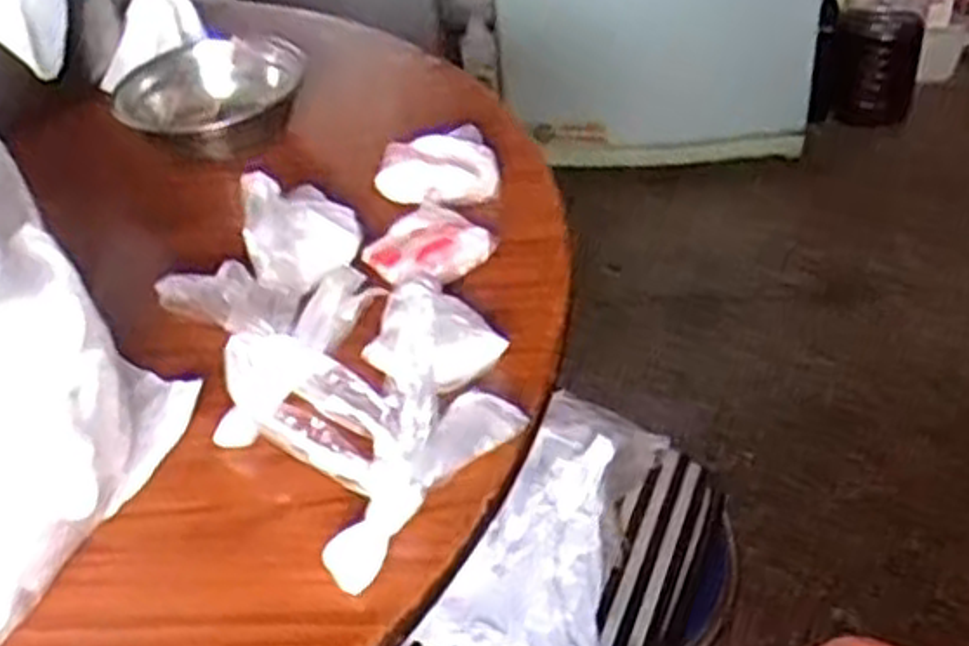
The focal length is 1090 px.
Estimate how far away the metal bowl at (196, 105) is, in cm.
74.0
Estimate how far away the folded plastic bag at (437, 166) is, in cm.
65.6
